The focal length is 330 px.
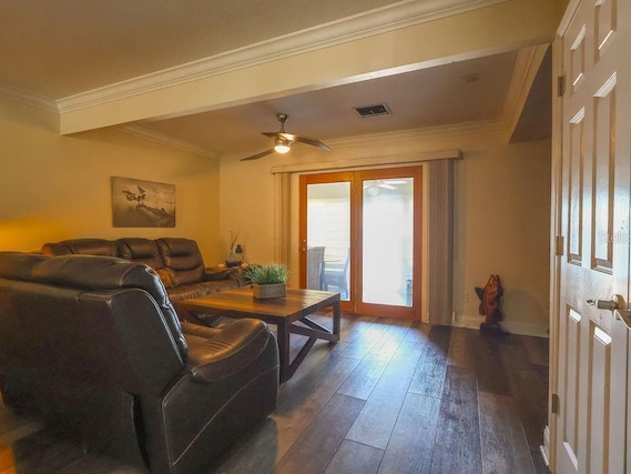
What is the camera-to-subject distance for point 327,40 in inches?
84.7

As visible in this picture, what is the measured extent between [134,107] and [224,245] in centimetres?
296

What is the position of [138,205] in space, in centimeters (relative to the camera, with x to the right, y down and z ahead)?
(-233, -41, 428)

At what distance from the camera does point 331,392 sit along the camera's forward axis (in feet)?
7.65

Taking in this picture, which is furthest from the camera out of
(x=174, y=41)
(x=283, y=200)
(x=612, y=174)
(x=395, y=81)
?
(x=283, y=200)

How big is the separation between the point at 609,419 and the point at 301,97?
2.99 m

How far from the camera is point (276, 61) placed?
2.34 metres

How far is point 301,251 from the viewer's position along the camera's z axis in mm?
4985

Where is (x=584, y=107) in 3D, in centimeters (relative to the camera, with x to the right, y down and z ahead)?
(102, -49, 127)

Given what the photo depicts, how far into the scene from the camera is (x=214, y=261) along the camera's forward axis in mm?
5542

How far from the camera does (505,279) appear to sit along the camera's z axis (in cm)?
387

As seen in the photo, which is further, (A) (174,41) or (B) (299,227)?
(B) (299,227)

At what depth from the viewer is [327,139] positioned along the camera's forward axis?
4.56 m

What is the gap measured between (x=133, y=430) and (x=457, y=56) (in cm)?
247

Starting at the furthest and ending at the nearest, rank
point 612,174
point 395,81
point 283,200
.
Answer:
point 283,200, point 395,81, point 612,174

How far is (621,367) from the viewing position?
930 millimetres

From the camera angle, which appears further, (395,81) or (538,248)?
(538,248)

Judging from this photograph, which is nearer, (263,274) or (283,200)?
(263,274)

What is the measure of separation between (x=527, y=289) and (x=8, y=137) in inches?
220

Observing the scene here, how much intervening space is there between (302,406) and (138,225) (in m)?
3.36

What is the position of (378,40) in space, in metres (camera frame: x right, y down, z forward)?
(0.39, -1.21, 2.04)

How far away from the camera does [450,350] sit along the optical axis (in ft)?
10.5

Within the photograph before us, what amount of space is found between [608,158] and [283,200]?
4.16 meters
